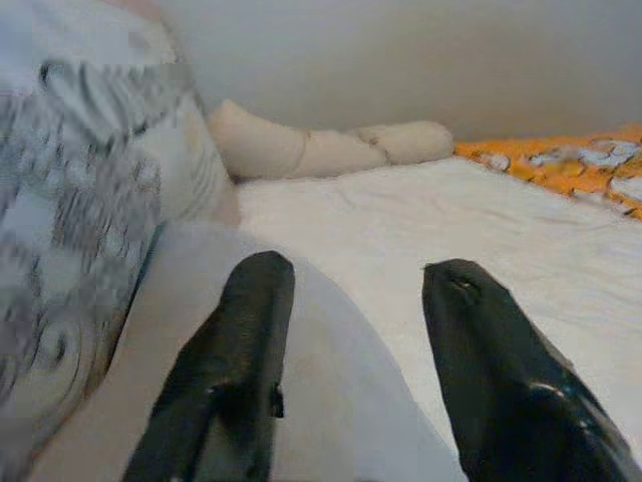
From the lens, the surface at (440, 374) is about 8.7 cm away.
The surface at (557, 254) and the surface at (197, 339) sit about 71.6 cm from each other.
Judging by eye, the surface at (197, 339) is 7.0 cm from the camera.
